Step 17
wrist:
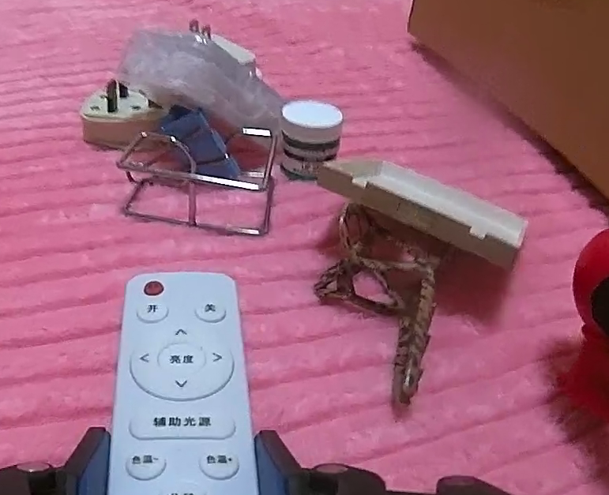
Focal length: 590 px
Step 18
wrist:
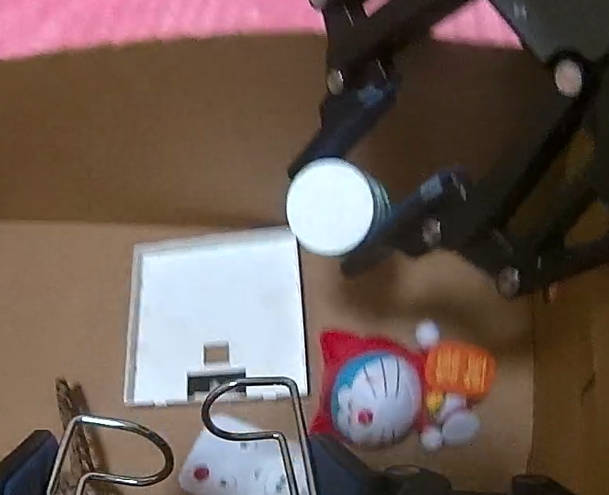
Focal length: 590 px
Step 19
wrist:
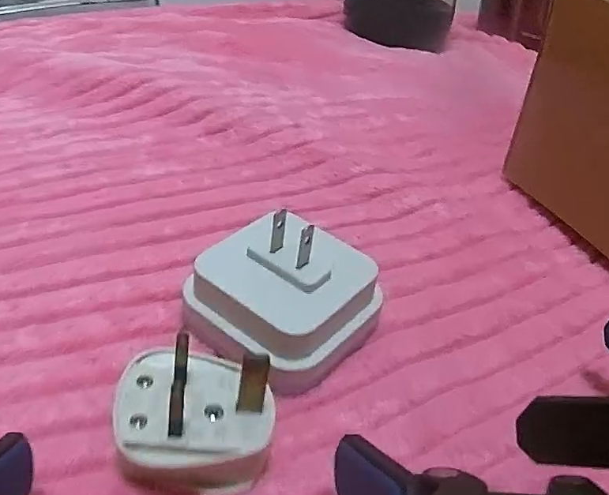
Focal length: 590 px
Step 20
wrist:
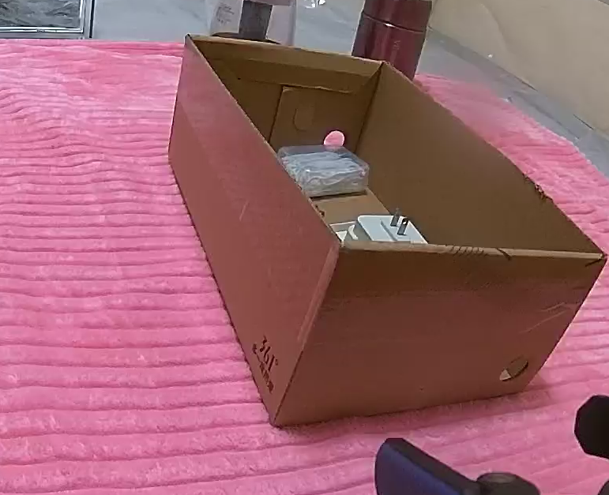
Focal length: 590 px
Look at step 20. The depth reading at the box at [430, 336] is 331mm.
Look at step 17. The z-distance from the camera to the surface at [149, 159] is 301mm.
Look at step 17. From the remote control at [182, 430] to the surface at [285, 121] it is 182mm.
